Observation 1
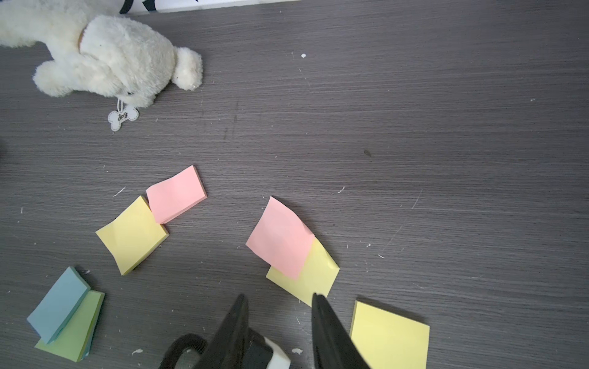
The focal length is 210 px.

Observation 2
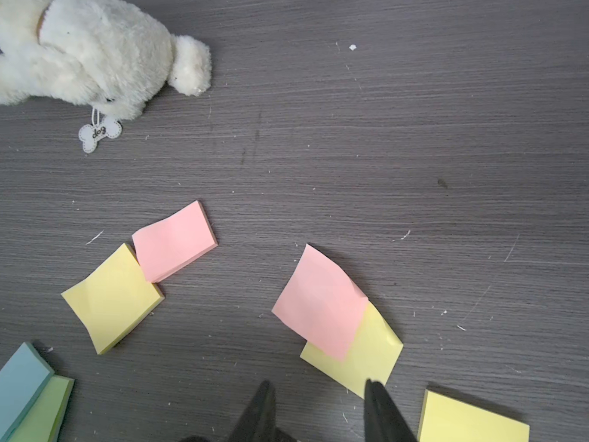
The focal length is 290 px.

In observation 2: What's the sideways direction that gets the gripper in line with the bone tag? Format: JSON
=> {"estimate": "left"}
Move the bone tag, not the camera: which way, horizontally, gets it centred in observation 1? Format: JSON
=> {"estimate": "right"}
